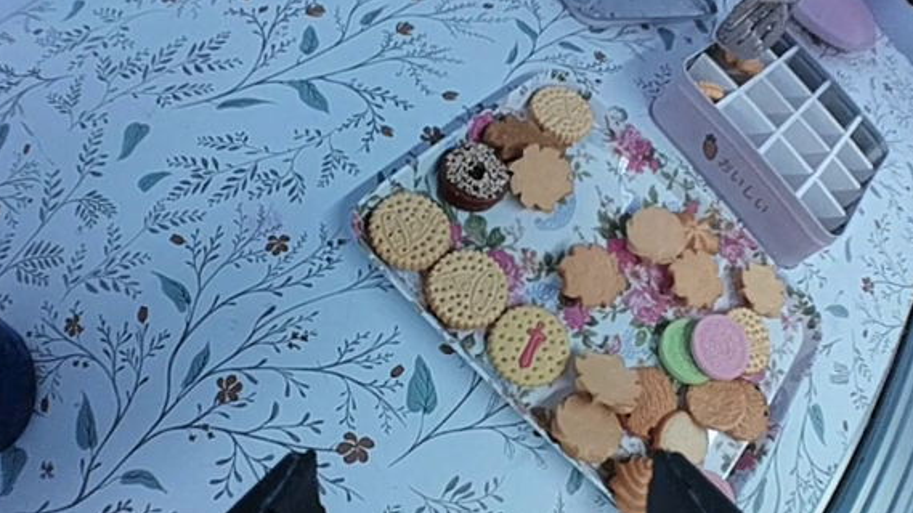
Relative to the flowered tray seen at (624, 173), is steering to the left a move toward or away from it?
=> away from
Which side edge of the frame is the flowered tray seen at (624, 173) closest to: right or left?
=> right
